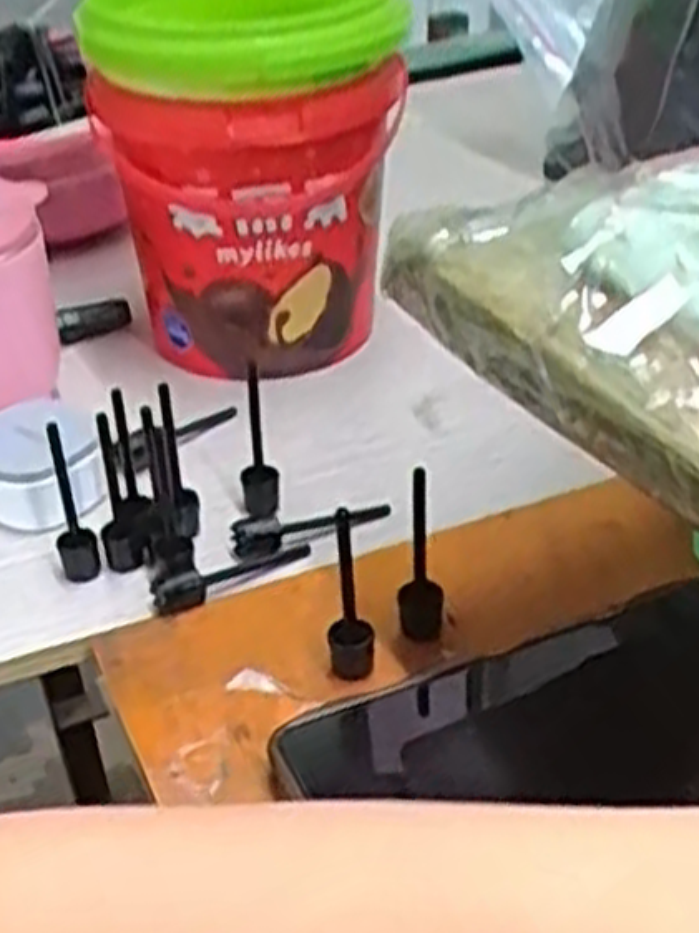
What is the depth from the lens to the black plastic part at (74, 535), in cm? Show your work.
Edge pixels: (48, 422), (86, 583)
Real span across the view ≈ 5.9 cm
Apparent span = √((86 − 48)² + (583 − 422)²) = 165 px
Focal length ≈ 1230 px
Distance from the camera = focal length × real span ÷ apparent span = 1230 × 5.9 ÷ 165 = 44.0 cm
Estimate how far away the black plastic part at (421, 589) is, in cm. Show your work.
Edge pixels: (421, 466), (420, 643)
Real span across the view ≈ 5.8 cm
Apparent span = √((421 − 420)² + (643 − 466)²) = 177 px
Distance from the camera = focal length × real span ÷ apparent span = 1230 × 5.8 ÷ 177 = 40.3 cm
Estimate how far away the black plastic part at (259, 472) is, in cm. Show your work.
Edge pixels: (255, 364), (255, 519)
Real span across the view ≈ 5.9 cm
Apparent span = 519 − 364 = 155 px
Distance from the camera = focal length × real span ÷ apparent span = 1230 × 5.9 ÷ 155 = 46.8 cm
